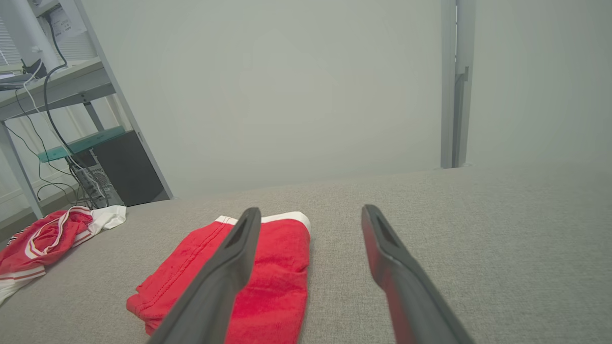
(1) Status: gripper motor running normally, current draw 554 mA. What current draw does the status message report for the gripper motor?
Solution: The reported current draw is 554 mA.
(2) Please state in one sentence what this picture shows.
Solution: The picture shows the two fingers of a gripper in front of a grey fabric-like surface on which red and white cloth items are lying.
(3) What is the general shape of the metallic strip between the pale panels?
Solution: Long, narrow and vertical
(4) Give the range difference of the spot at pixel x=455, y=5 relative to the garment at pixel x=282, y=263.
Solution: The depth of the spot at pixel x=455, y=5 minus the depth of the garment at pixel x=282, y=263 comes out to 33.9 centimetres.
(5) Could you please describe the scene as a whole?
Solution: A gripper with two dark fingers faces a grey textured surface bearing a folded red cloth with a white edge and a crumpled red and white cloth further to the left. Pale panels stand behind the surface, divided by a vertical metallic strip. At the left, part of a desk with hanging cables can be seen.
